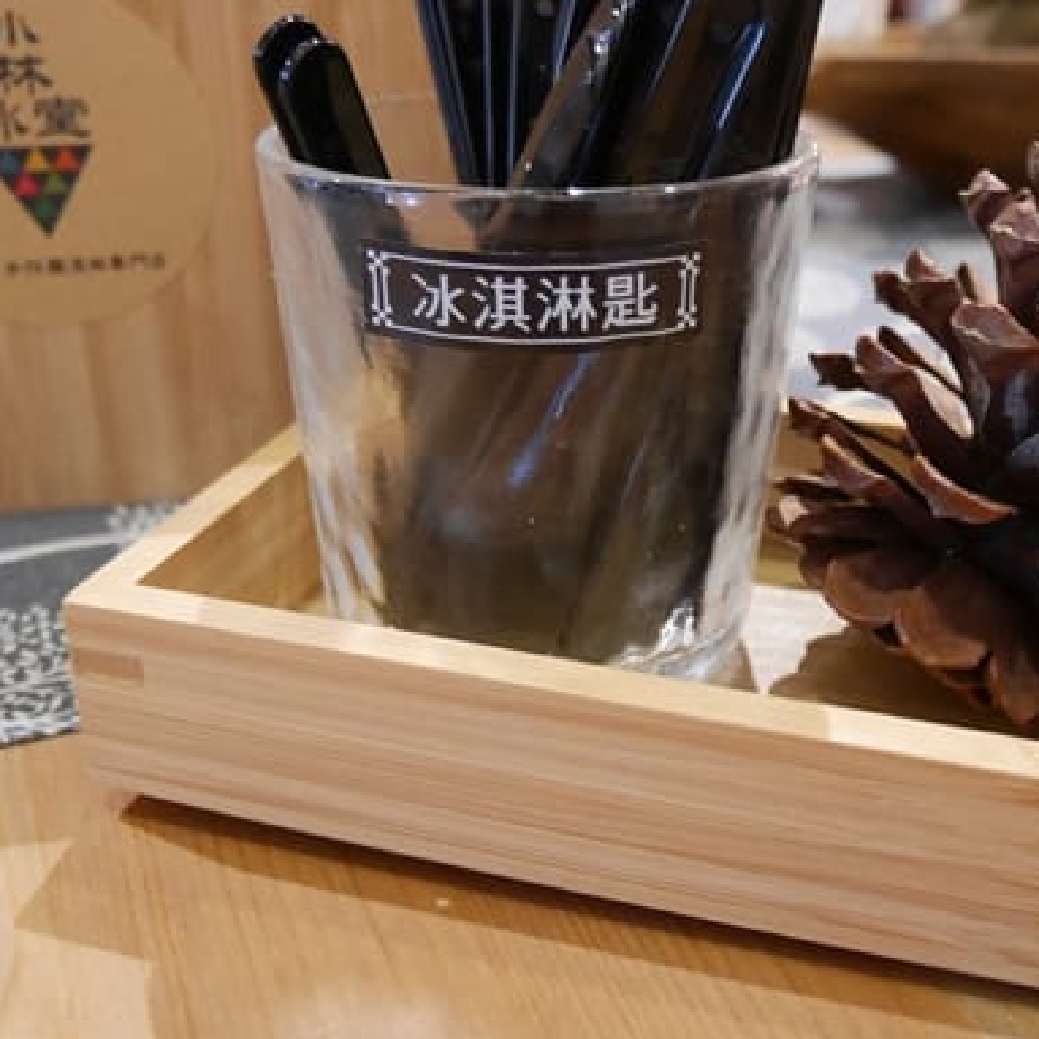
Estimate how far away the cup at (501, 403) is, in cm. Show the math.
Edge pixels: (257, 185), (815, 185)
Physical span ≈ 10.1 cm
Span in pixels = 815 − 257 = 558 px
Focal length ≈ 1360 px
Depth = focal length × physical span / span in pixels = 1360 × 10.1 / 558 = 24.6 cm
